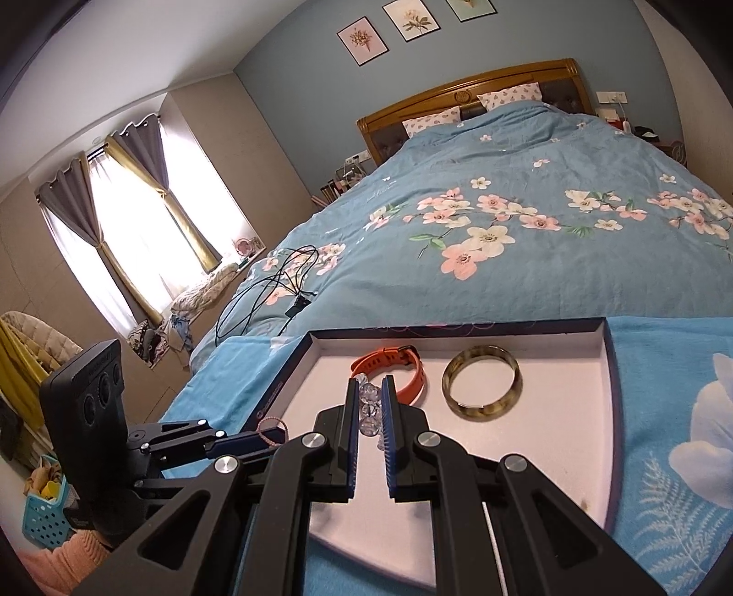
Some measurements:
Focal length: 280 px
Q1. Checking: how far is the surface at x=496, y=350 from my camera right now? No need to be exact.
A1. ~21cm.

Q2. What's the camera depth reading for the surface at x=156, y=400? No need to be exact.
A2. ~156cm.

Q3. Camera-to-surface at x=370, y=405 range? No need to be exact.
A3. ~14cm.

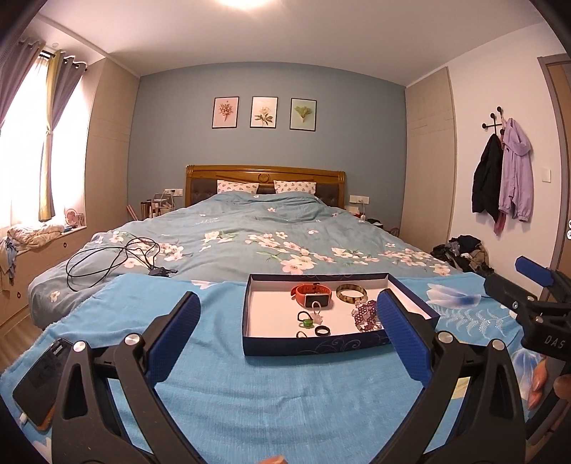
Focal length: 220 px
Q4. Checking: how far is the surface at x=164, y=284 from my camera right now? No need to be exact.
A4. ~38cm.

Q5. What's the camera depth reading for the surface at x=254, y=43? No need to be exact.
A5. ~168cm.

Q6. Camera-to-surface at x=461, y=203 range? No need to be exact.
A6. ~155cm.

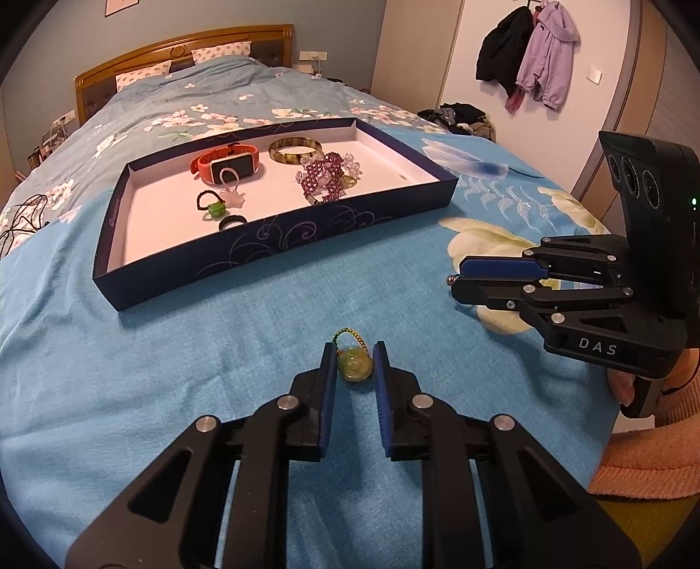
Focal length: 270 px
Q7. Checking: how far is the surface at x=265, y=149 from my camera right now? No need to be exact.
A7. ~28cm.

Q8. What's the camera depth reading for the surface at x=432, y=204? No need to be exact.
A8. ~23cm.

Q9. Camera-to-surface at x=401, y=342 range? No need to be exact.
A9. ~15cm.

